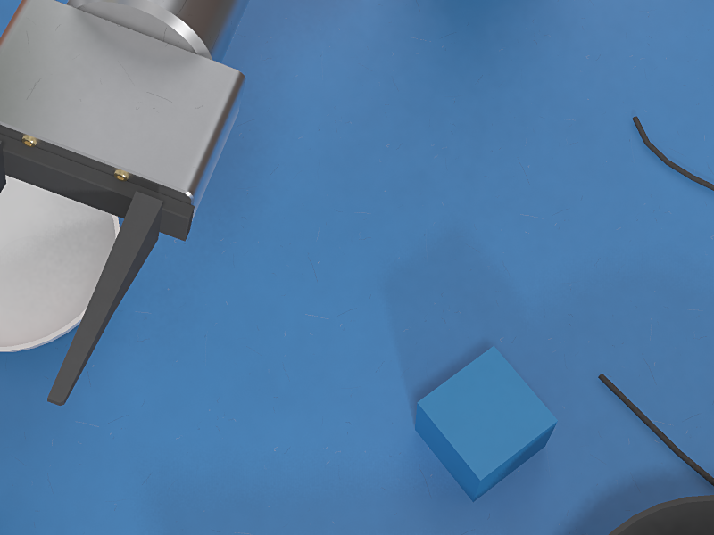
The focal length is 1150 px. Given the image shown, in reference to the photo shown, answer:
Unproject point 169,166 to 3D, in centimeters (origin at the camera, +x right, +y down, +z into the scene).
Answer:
(-6.6, -3.6, 40.5)

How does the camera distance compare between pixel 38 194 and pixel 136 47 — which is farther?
pixel 38 194

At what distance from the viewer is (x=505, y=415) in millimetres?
662

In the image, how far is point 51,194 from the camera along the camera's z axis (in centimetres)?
77.0

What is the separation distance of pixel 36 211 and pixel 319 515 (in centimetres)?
28.1

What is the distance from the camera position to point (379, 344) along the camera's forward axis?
2.433 ft

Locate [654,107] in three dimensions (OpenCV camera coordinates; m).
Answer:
(0.209, -0.113, 0.808)

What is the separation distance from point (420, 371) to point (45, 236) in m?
0.27

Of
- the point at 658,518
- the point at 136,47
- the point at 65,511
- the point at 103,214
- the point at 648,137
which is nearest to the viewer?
the point at 136,47

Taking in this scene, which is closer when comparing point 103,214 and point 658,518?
point 658,518

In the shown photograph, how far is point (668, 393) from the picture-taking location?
72.4cm

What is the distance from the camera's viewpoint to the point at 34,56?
0.41m

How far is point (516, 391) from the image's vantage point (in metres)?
0.67

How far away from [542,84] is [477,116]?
0.177 ft

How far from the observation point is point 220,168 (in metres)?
0.80

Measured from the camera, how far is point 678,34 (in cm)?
83.3

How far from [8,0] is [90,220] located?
21.0 cm
